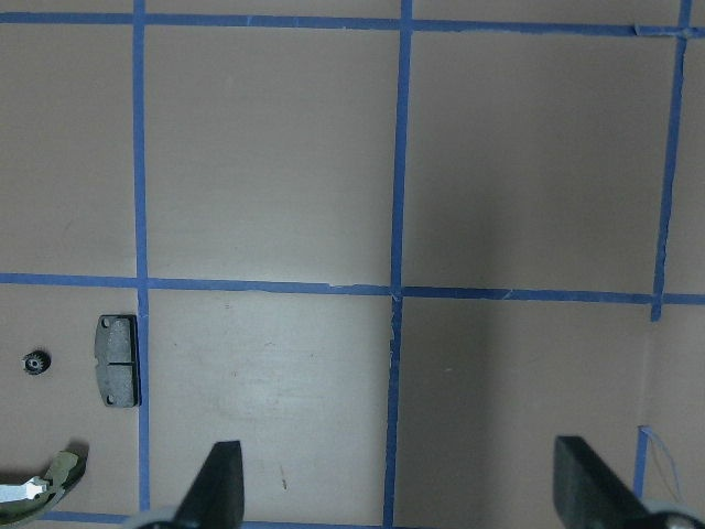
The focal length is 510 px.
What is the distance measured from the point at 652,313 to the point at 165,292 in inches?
18.03

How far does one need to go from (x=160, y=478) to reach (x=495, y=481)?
1.077 ft

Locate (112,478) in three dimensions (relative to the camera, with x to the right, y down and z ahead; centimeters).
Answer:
(-24.2, 21.3, 50.2)

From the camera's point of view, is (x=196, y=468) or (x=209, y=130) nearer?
(x=209, y=130)

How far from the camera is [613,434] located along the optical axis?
0.488m

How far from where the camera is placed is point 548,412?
0.487 meters

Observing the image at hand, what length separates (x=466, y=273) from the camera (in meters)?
0.476

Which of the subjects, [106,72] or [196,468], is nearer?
[106,72]

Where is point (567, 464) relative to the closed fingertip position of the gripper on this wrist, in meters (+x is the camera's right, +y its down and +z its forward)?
(0.044, -0.005, -0.025)

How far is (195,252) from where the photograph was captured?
0.478 meters

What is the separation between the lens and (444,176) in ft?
1.532

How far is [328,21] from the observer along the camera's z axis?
17.86 inches

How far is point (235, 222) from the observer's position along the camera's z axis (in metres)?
0.474

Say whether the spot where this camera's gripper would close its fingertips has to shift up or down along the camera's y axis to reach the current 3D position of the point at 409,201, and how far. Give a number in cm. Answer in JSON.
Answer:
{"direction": "up", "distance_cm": 11.6}

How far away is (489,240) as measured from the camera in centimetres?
47.2

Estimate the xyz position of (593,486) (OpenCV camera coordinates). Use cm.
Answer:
(5.6, 5.3, 12.0)

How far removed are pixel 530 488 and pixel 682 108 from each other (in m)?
0.382

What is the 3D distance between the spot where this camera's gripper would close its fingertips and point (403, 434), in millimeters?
350

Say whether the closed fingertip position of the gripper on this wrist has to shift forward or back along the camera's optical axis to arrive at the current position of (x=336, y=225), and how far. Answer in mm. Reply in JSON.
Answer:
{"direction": "forward", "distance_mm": 313}

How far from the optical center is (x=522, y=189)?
0.467 meters

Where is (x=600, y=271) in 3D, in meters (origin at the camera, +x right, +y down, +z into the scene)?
(0.226, 0.007, 0.473)

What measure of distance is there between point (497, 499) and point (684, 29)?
467mm

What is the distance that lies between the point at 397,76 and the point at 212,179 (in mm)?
193

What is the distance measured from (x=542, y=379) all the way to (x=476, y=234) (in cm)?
15.3
